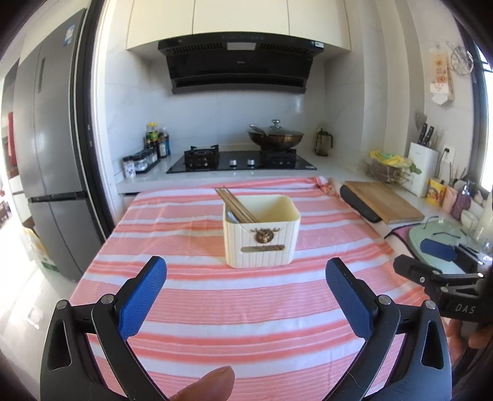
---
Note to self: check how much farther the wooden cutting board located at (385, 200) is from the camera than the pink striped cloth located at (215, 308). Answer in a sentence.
With the pink striped cloth located at (215, 308) set to zero depth, the wooden cutting board located at (385, 200) sits at 22.7 cm.
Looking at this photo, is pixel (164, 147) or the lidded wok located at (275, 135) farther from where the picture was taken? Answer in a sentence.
Looking at pixel (164, 147) and the lidded wok located at (275, 135), the one further back is pixel (164, 147).
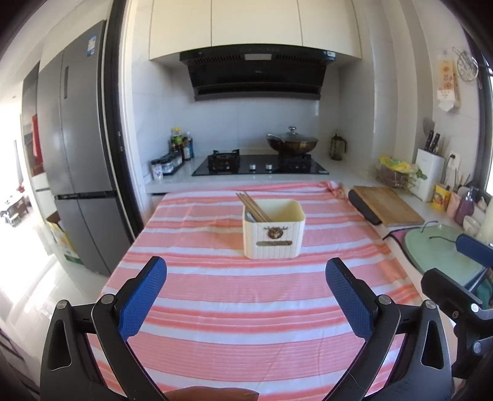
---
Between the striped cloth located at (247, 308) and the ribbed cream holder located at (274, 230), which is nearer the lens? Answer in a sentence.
Out of the ribbed cream holder located at (274, 230) and the striped cloth located at (247, 308), closest to the camera is the striped cloth.
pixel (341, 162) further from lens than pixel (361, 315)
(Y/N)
Y.
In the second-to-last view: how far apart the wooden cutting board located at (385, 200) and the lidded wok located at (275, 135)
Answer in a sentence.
In the real scene, the wooden cutting board located at (385, 200) and the lidded wok located at (275, 135) are separated by 58.7 cm, point to point.
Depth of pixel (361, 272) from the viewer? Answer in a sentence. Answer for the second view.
The distance from the camera to pixel (361, 272) is 42.3 cm.
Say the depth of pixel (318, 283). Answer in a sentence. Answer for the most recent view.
The camera's distance to pixel (318, 283) comes out to 41.6 cm.
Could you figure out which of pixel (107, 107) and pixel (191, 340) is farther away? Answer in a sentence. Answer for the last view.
Between pixel (107, 107) and pixel (191, 340), the greater distance from the camera belongs to pixel (107, 107).
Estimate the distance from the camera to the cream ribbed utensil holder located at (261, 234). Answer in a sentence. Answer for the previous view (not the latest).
The distance between the lens and the cream ribbed utensil holder located at (261, 234) is 37.1 cm.
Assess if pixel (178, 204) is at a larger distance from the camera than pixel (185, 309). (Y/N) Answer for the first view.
Y.
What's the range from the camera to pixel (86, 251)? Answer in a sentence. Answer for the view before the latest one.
The range from the camera to pixel (86, 251) is 85.2 cm.
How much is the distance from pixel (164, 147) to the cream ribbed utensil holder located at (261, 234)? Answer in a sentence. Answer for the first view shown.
From pixel (164, 147) to the cream ribbed utensil holder located at (261, 234) it is 104.7 cm.
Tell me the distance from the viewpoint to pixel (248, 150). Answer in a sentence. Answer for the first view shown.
Pixel (248, 150) appears at a camera distance of 125.5 cm.
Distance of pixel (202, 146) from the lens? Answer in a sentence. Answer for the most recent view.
Along the camera's viewing axis, pixel (202, 146) is 137.4 cm out.
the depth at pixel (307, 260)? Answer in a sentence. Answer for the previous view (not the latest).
As far as I can tell, pixel (307, 260) is 43.1 cm from the camera.
